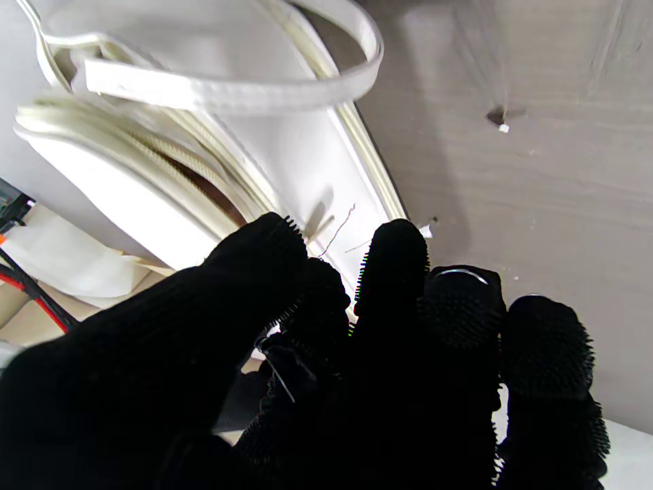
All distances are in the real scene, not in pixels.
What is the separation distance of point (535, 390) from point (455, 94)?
13.3cm

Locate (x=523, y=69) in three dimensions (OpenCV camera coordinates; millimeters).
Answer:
(78, -69, 144)

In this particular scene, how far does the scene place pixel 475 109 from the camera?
170 millimetres

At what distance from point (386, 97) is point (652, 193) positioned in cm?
13.2

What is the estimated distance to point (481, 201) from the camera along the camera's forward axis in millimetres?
220

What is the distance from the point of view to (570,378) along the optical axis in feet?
0.26

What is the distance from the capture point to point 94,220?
83.0 cm

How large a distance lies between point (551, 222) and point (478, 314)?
157mm

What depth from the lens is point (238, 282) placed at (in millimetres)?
77

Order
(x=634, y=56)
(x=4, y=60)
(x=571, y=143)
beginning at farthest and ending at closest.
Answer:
1. (x=4, y=60)
2. (x=571, y=143)
3. (x=634, y=56)

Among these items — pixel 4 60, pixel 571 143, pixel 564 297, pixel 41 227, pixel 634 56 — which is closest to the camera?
pixel 634 56

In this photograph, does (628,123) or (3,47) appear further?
(3,47)

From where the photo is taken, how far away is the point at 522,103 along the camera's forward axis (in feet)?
0.51

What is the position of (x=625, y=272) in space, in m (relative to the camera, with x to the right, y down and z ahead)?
(0.183, 0.017, 0.214)

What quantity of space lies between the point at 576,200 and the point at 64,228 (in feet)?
3.75

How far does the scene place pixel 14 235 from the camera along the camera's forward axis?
3.124 ft

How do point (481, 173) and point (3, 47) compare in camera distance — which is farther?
point (3, 47)

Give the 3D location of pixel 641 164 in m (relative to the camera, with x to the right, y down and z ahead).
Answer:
(0.137, -0.035, 0.153)

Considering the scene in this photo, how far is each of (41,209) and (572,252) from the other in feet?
3.81

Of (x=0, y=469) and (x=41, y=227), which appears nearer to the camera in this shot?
(x=0, y=469)

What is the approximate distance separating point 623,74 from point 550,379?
0.12m

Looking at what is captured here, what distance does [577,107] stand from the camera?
145 millimetres

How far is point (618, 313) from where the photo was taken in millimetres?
255
